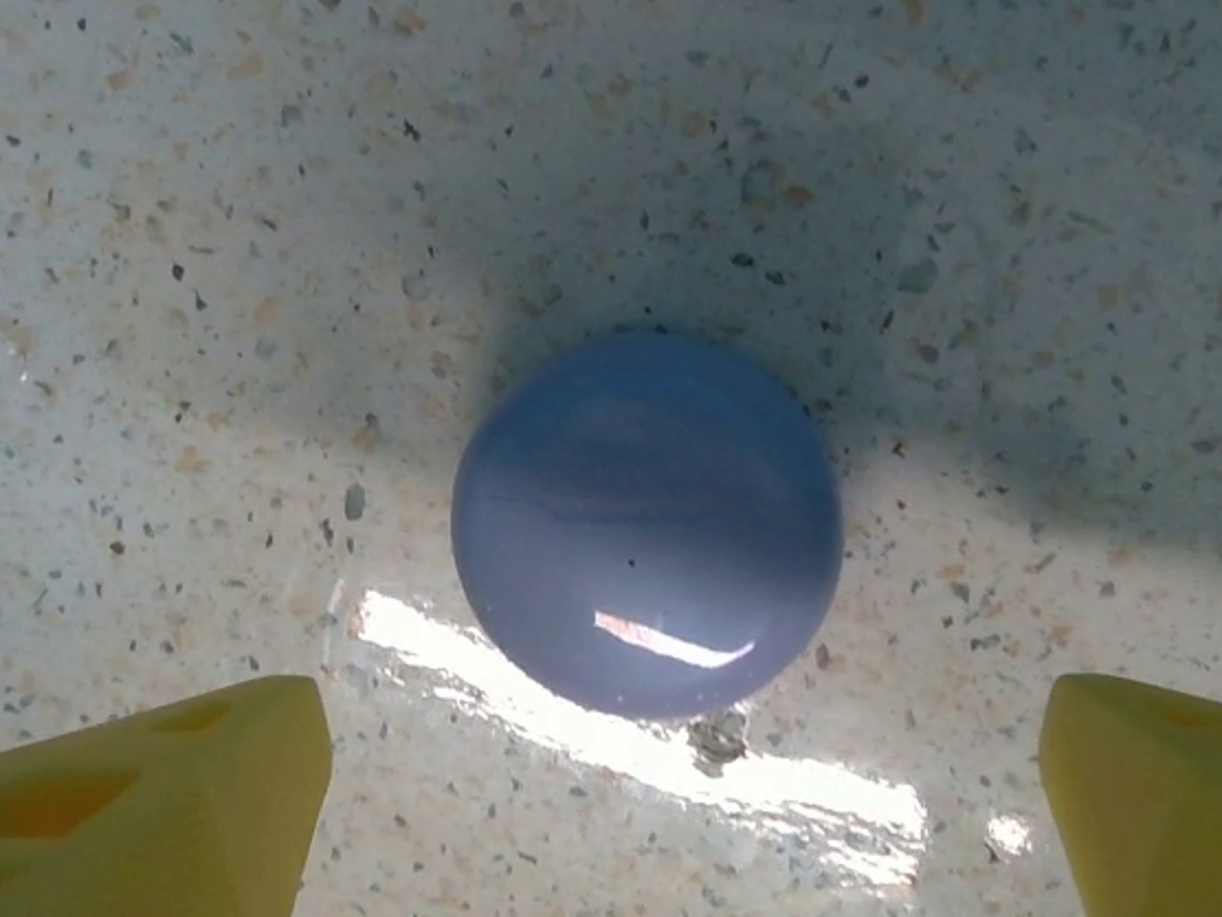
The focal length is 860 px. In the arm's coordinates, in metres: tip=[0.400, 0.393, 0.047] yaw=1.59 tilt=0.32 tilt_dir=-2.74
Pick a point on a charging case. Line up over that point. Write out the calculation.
Charging case: at (645, 522)
Where the gripper would land: (693, 667)
Error right in the image ≈ -0.005 m
Error up in the image ≈ 0.018 m
Image right, in the arm's axes = (cos(yaw), sin(yaw)) = (cos(1.59), sin(1.59)) = (-0.019, 1.000)
Image up, in the arm's axes = (-sin(yaw), cos(yaw)) = (-1.000, -0.019)
Move = error right · image right + error up · image up = -0.005 · (-0.019, 1.000) + 0.018 · (-1.000, -0.019) = (-0.018, -0.005) m
New position = tip + move = (0.400, 0.393) + (-0.018, -0.005) = (0.382, 0.388) m
Length of the move = √((-0.018)² + (-0.005)²) = 0.019 m
Already lined up (within 0.02 m)? 0.019 < 0.02, so yes
